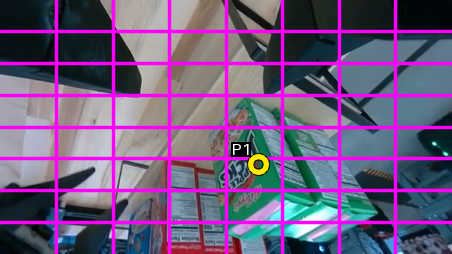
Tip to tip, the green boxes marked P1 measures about 13 cm.
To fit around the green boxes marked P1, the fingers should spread 8 cm.
